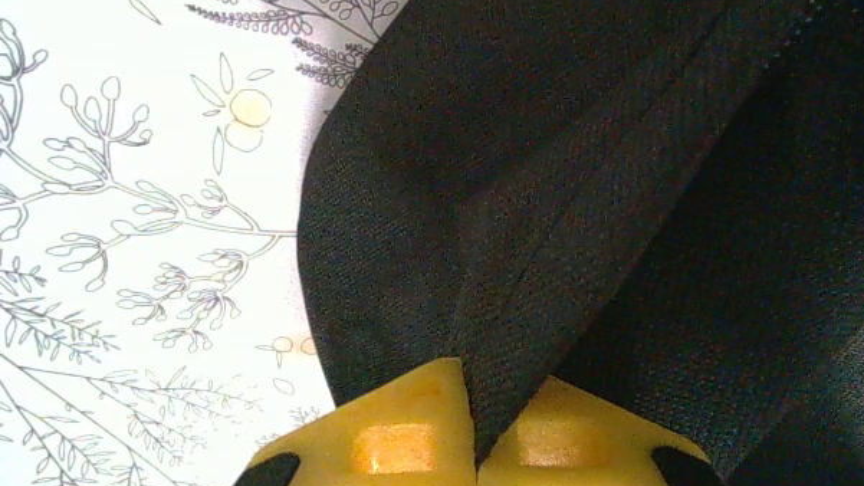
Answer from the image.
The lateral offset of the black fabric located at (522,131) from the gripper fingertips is 0.01 metres to the right.
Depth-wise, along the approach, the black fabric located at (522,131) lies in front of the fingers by 0.05 metres.
